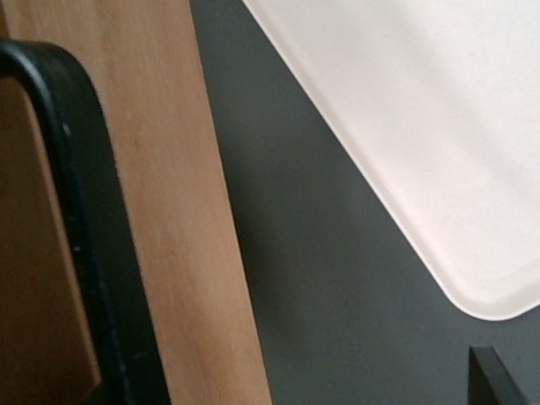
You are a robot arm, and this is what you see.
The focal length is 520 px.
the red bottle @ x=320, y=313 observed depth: not found
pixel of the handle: x=79, y=188
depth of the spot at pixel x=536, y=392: 34.7 centimetres
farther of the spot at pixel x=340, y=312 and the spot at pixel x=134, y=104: the spot at pixel x=340, y=312
